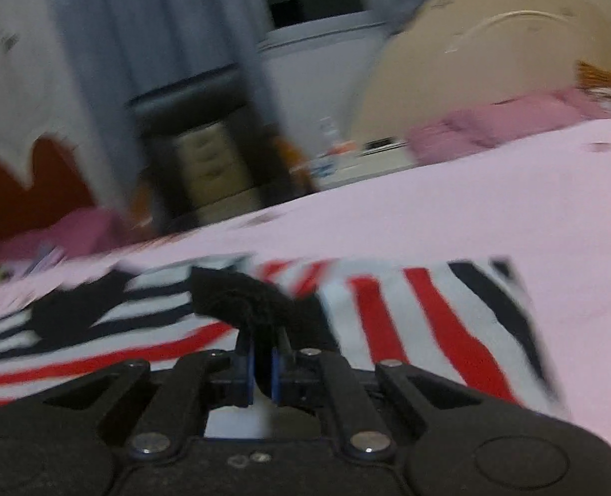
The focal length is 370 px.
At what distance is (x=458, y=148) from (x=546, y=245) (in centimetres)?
115.7

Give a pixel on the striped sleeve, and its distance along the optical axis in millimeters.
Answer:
(437, 324), 230 millimeters

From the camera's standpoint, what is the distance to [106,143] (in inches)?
52.16

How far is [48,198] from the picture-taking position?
1.438 meters

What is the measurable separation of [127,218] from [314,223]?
57.69 inches

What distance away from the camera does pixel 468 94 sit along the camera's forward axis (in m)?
1.411

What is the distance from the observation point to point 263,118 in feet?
4.335

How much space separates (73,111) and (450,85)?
163.9cm

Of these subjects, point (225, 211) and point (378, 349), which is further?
point (225, 211)

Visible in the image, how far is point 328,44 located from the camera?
1.383 meters

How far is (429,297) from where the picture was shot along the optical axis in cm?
25.2

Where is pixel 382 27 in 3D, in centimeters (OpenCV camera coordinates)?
(35.2, -93.7, 136.1)

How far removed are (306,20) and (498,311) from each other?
59.20 inches

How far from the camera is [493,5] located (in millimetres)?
1207

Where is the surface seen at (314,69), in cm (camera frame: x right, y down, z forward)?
(5.3, -74.3, 142.4)

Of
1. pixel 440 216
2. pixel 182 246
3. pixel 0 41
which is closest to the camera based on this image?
pixel 440 216

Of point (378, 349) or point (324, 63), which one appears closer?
point (378, 349)

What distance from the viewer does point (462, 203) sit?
0.338m
